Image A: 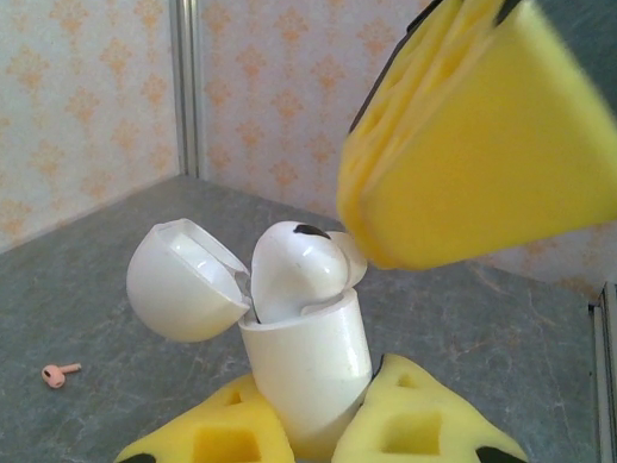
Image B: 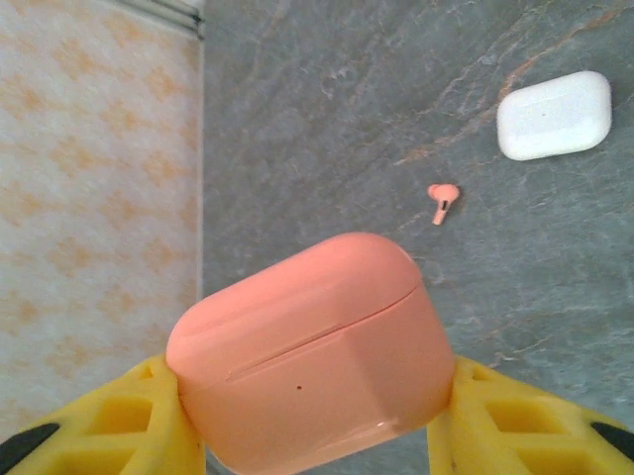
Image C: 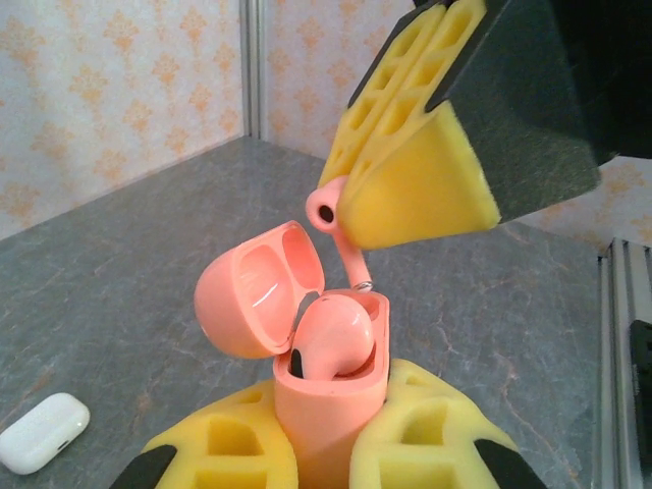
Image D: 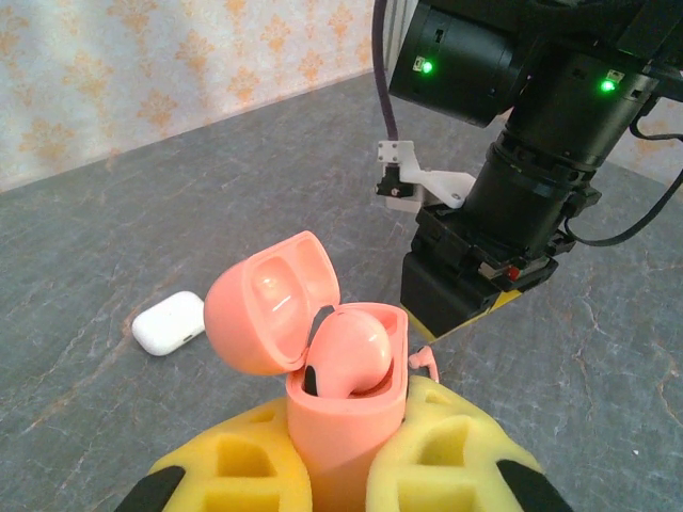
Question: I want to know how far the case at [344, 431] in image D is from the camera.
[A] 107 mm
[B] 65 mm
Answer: B

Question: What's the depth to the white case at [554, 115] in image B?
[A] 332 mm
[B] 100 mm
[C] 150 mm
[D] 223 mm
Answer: D

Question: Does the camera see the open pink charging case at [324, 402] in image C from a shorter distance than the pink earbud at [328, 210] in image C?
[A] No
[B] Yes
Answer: B

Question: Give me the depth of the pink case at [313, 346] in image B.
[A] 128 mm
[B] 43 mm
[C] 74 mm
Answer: C

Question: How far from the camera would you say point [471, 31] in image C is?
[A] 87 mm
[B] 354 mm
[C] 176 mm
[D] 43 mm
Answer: A

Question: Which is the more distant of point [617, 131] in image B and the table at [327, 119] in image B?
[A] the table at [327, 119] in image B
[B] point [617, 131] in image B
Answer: A

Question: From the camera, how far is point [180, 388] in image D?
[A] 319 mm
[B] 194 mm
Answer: A

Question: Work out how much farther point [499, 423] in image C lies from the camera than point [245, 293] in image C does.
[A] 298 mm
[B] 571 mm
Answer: A

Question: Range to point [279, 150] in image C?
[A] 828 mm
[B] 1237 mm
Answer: A

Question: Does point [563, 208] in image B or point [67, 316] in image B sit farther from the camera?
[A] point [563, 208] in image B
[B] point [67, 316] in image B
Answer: B

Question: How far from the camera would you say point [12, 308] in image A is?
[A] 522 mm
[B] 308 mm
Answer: A

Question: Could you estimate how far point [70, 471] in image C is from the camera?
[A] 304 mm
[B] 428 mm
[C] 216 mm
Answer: A

